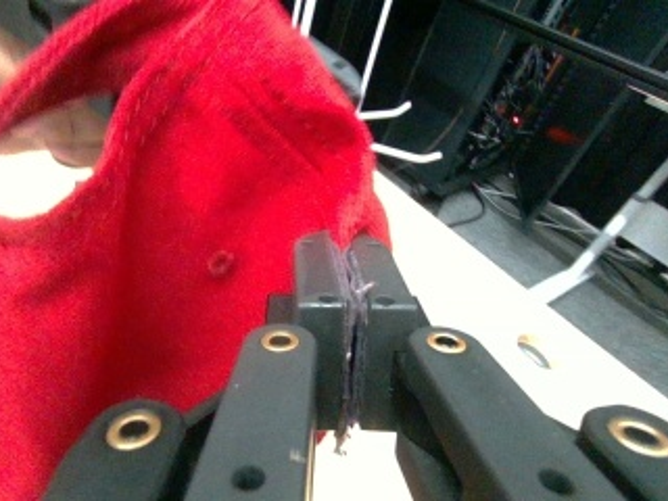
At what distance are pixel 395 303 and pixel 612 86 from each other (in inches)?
69.49

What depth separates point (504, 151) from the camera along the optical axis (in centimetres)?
213.2

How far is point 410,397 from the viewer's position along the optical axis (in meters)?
0.078

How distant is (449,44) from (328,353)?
162.8 cm

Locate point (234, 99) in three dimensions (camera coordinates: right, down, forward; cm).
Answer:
(-2.3, -3.4, 10.1)

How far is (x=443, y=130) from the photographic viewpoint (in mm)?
1693

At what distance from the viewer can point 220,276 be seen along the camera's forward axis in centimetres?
12.8

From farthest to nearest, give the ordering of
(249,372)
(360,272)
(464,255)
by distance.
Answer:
1. (464,255)
2. (360,272)
3. (249,372)

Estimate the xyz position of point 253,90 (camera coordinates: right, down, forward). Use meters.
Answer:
(-0.018, -0.036, 0.100)

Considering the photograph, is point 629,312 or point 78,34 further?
point 629,312

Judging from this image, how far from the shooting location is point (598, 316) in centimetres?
167.9

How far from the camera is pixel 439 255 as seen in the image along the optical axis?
0.613 meters

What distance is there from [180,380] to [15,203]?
0.438 metres

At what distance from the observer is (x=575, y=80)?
1833 mm

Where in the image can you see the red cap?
[163,241]

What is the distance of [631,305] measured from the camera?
1797 millimetres

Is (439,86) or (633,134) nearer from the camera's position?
(439,86)

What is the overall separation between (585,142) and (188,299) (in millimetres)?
1749
